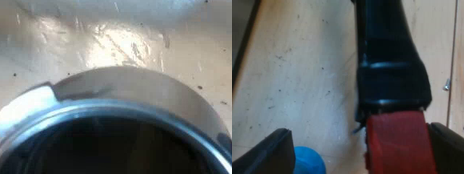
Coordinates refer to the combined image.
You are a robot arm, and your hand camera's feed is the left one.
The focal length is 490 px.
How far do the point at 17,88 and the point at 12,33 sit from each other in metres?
0.030

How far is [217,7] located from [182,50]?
26mm

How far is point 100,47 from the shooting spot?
9.64 inches

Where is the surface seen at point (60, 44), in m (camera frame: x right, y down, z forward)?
(-0.029, -0.022, 0.251)

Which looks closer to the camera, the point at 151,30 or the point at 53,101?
the point at 53,101

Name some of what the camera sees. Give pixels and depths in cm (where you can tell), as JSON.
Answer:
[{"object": "bright glare", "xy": [114, 39], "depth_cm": 24.2}, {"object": "holder", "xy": [114, 88]}]

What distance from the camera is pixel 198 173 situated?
0.128 m

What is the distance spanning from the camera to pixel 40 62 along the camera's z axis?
25.7cm

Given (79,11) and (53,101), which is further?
(79,11)

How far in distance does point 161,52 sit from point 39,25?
0.065 meters

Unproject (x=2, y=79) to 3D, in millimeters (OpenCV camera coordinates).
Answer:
(-62, -4, 266)

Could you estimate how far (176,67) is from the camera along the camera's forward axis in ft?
0.774

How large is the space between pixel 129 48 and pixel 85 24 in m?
0.026

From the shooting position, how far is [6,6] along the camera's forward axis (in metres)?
0.254

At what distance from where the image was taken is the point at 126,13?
0.775 feet

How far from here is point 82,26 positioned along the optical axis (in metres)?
0.245

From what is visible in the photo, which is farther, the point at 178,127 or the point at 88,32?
the point at 88,32

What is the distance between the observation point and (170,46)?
0.768 ft
